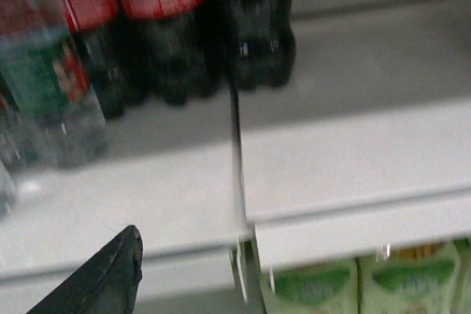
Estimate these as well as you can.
Which way, up or down in its own camera frame, should the end effector shift to point directly at the teal snack bag near (310, 303)? Format: JSON
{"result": "down"}
Estimate the camera's range to the teal snack bag near (310, 303). In centimeters, please. Format: JSON
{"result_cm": 43}
